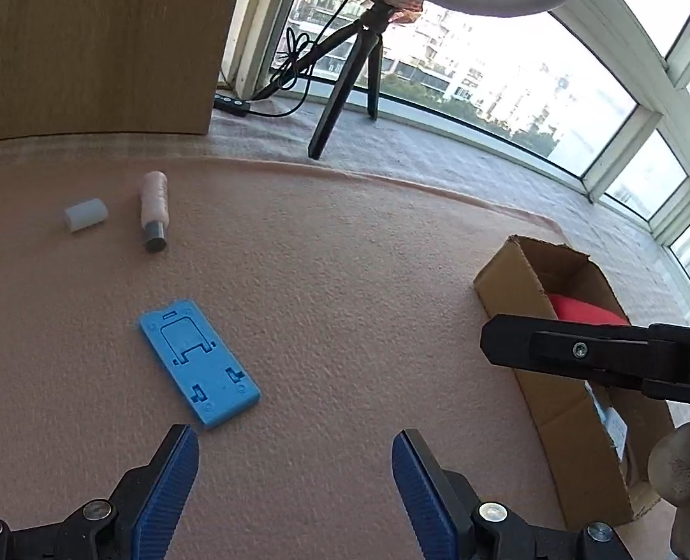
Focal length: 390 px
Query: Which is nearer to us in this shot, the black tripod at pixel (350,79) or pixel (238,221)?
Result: pixel (238,221)
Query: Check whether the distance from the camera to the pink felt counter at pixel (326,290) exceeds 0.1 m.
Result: Yes
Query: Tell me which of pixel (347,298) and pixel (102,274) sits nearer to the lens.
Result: pixel (102,274)
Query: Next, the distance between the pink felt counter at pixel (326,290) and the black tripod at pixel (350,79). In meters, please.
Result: 0.236
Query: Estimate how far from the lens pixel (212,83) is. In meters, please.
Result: 0.315
